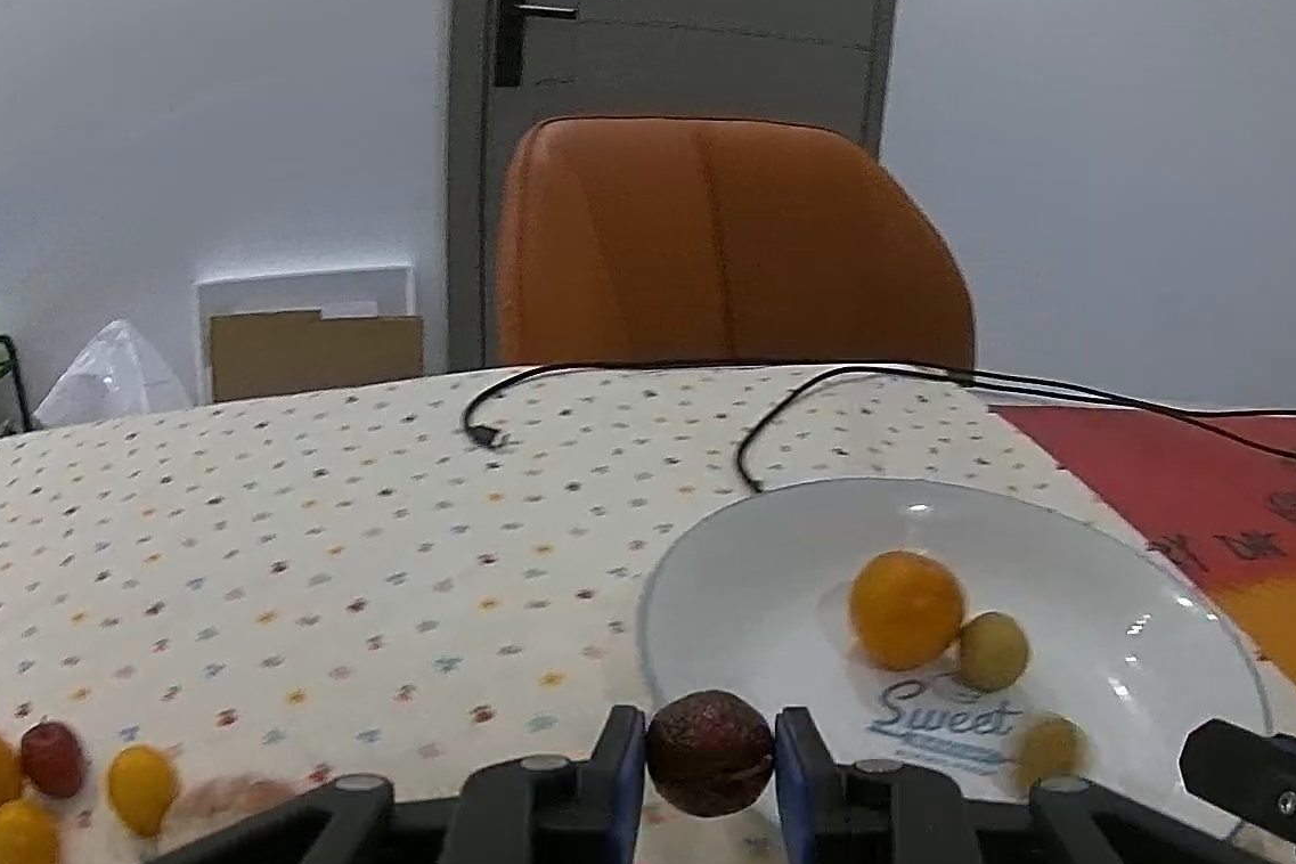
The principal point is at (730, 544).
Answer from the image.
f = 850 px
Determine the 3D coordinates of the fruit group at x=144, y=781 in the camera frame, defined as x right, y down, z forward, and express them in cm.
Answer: (-16.4, 7.3, 19.5)
